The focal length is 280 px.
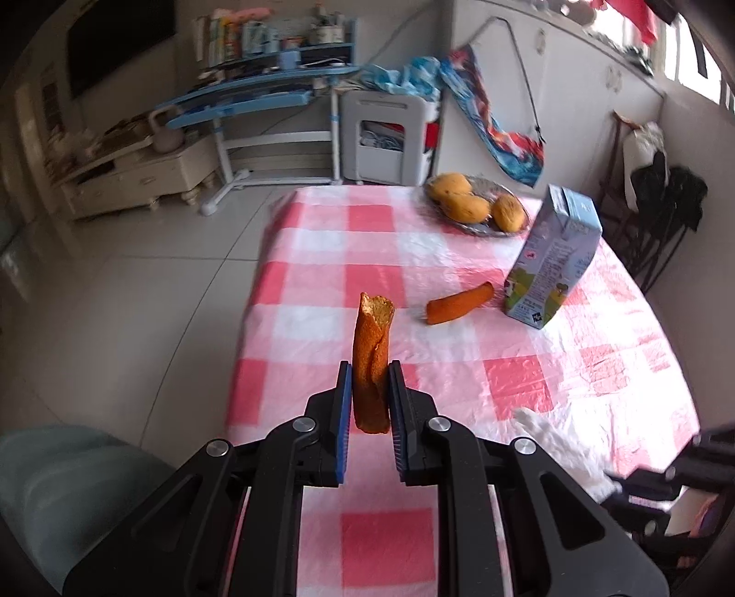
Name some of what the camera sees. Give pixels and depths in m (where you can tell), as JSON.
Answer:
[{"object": "pale green bin", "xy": [55, 487]}, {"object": "curled orange peel", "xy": [371, 349], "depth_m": 0.118}, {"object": "tissue", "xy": [556, 441], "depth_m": 0.159}, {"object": "blue milk carton", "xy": [554, 256], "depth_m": 0.184}, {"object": "checked tablecloth", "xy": [414, 256], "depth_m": 0.287}]

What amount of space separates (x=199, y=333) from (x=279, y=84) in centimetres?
86.9

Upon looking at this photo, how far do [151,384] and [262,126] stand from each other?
4.076ft

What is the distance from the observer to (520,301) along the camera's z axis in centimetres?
23.0

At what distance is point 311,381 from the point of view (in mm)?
194

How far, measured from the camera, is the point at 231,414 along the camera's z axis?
171mm

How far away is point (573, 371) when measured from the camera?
0.648 feet

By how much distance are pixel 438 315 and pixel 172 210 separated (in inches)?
58.65

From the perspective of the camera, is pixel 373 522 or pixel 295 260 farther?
pixel 295 260

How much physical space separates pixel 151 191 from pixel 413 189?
1438mm

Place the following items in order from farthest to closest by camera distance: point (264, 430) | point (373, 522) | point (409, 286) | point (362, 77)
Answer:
point (362, 77), point (409, 286), point (264, 430), point (373, 522)

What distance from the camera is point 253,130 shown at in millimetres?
1169

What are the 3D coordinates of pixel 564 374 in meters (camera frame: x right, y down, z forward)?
(0.174, 0.066, 0.196)

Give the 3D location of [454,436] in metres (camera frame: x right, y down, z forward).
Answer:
(0.025, 0.039, 0.070)

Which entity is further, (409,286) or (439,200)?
(439,200)

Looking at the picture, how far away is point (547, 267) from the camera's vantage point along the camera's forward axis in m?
0.195

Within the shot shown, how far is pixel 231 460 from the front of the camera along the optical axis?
63mm

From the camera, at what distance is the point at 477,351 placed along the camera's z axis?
0.215m
